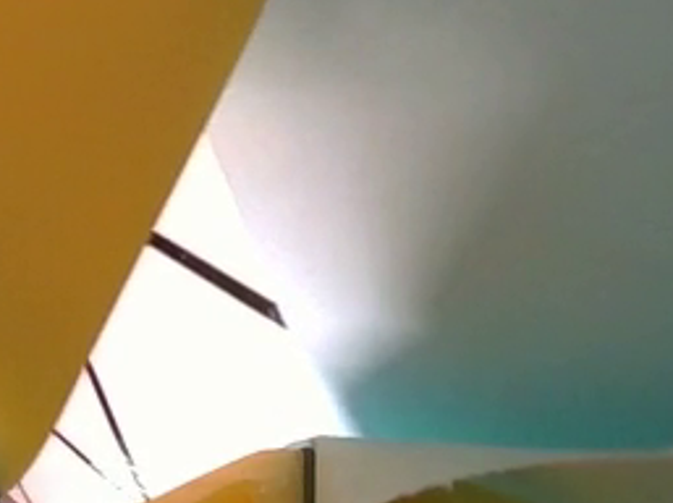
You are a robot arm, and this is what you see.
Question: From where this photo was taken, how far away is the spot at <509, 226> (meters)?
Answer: Roughly 0.08 meters

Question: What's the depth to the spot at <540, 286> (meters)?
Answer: Roughly 0.08 meters

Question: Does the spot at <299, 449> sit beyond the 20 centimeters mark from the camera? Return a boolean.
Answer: False

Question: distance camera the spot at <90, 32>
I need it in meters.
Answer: Roughly 0.06 meters

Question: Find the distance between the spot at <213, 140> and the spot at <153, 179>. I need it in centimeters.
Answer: Roughly 4 centimeters

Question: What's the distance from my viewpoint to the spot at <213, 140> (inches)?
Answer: Roughly 4 inches

